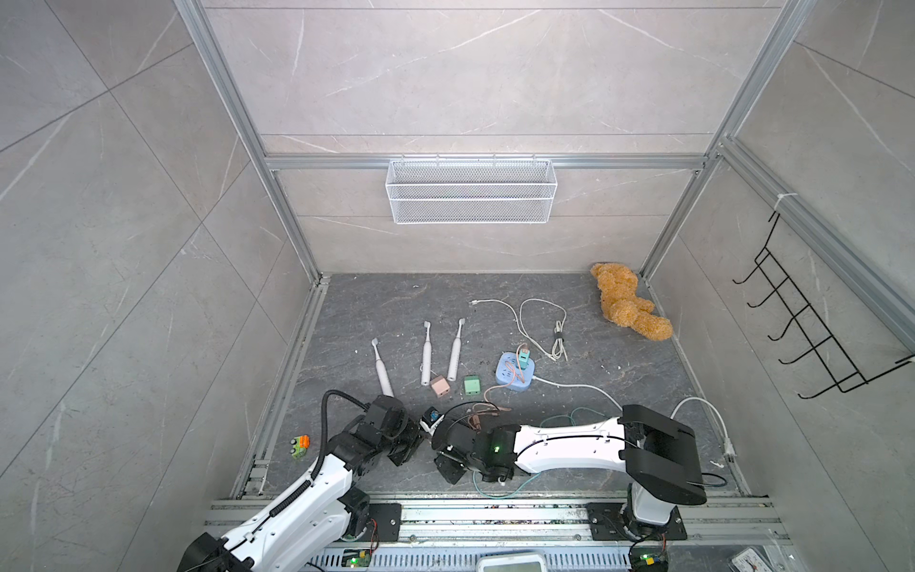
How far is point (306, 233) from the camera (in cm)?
114.2
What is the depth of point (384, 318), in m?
1.11
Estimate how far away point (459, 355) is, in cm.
101.0
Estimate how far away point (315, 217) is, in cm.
109.3
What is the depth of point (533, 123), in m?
0.87
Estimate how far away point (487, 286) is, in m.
1.20
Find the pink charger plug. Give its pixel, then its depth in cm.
(441, 387), 93.8 cm
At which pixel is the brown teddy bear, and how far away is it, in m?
(618, 285), 1.084 m
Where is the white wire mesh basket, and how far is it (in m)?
(418, 186), 0.874 m
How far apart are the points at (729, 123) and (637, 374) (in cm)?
67.9
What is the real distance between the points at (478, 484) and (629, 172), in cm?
91.4
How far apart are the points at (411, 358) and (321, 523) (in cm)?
48.6
